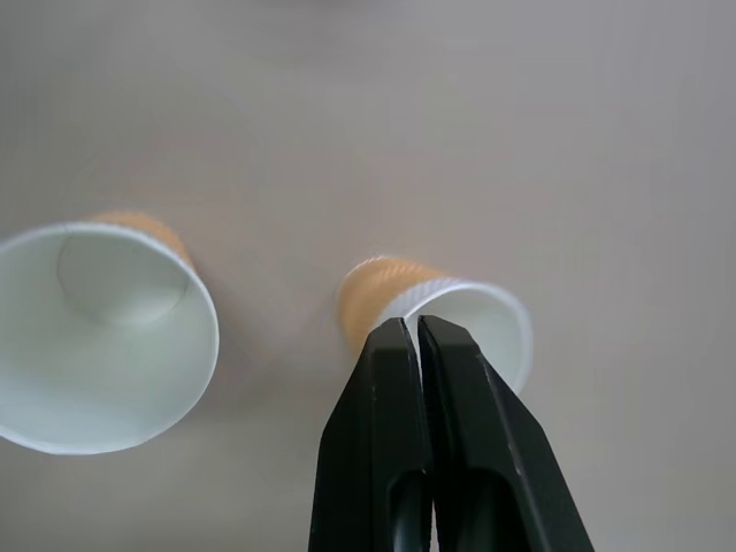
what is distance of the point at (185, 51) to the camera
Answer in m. 0.199
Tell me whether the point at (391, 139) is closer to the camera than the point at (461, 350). No.
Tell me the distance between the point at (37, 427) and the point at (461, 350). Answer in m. 0.155
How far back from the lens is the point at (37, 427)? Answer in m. 0.154
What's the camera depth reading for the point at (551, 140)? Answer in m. 0.286
